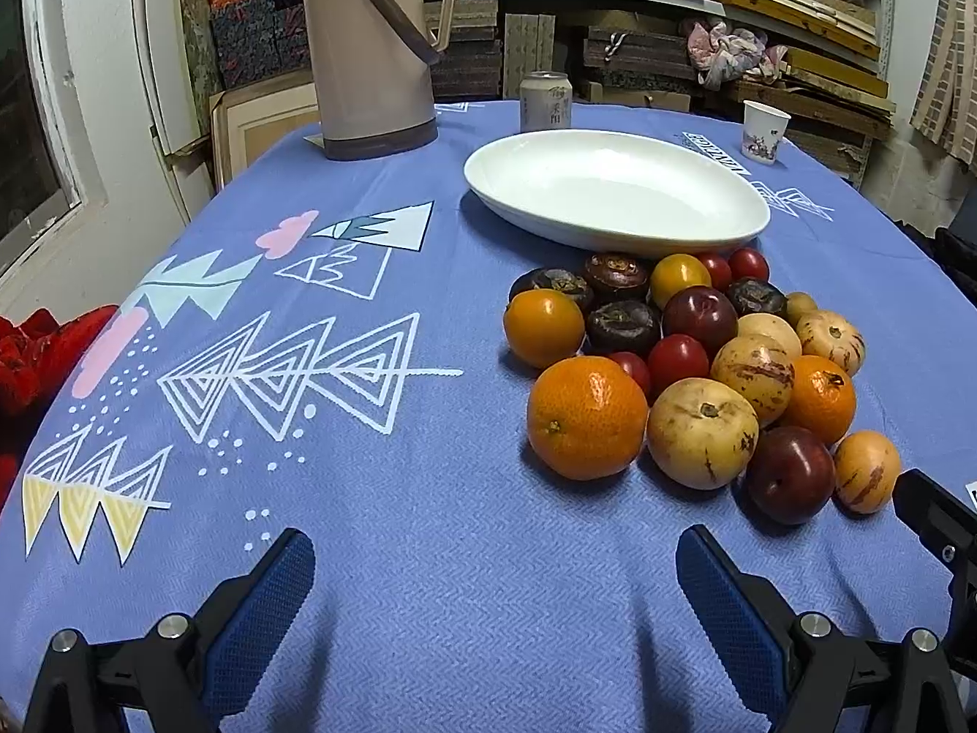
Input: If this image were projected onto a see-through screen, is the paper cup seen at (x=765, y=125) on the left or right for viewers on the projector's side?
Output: right
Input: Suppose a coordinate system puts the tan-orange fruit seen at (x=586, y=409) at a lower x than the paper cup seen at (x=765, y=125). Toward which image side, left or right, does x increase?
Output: right
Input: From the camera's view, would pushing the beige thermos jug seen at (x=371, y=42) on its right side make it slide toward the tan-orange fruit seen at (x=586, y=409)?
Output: no
